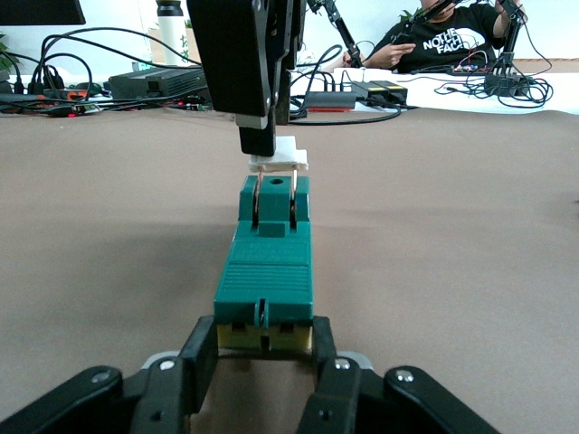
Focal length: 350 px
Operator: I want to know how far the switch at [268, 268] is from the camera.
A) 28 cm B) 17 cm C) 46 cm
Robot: B
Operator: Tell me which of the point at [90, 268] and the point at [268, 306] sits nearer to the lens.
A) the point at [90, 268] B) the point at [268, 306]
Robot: B
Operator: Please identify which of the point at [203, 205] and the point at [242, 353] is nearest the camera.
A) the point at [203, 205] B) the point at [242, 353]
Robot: B
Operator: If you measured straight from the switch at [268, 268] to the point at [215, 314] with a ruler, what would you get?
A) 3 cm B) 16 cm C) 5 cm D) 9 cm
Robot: A
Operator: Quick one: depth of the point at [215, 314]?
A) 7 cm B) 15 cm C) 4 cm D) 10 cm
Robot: B
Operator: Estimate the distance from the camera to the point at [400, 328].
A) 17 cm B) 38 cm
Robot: A
